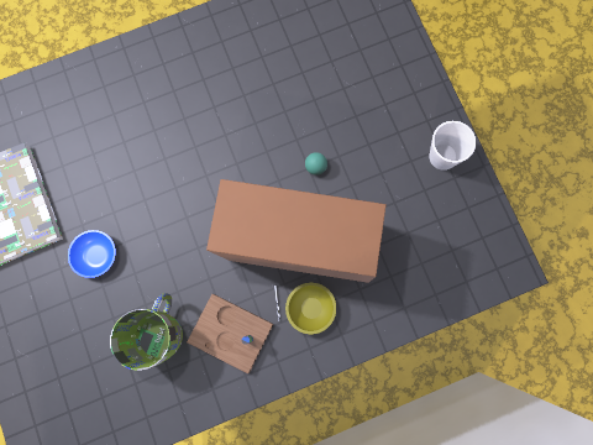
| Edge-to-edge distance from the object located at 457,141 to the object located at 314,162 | 18.1 cm |
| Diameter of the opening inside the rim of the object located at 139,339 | 8.8 cm |
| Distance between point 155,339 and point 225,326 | 12.5 cm |
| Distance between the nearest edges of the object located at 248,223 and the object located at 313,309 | 1.6 cm |
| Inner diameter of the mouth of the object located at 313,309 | 7.5 cm |
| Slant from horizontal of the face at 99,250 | 1 deg |
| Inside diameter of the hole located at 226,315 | 3.3 cm |
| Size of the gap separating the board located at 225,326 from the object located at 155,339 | 1.0 cm |
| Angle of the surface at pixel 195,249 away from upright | 90 deg |
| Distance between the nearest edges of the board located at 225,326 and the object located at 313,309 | 3.0 cm |
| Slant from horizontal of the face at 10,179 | 0 deg |
